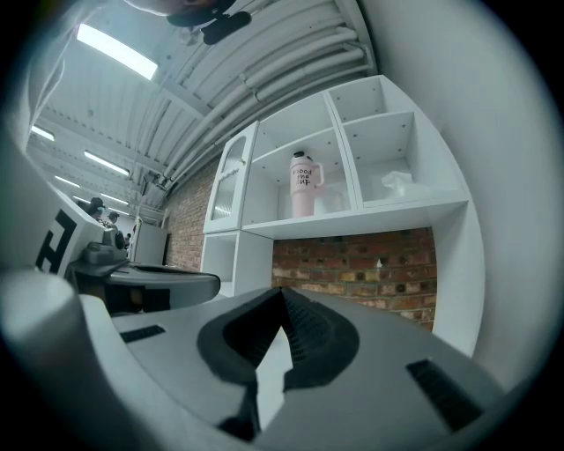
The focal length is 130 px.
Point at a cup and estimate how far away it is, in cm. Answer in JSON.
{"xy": [301, 186], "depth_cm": 42.2}
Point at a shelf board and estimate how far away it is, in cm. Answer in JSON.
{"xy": [352, 221], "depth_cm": 33.0}
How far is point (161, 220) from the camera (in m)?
2.638
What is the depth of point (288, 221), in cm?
37.7
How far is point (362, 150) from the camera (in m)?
0.442
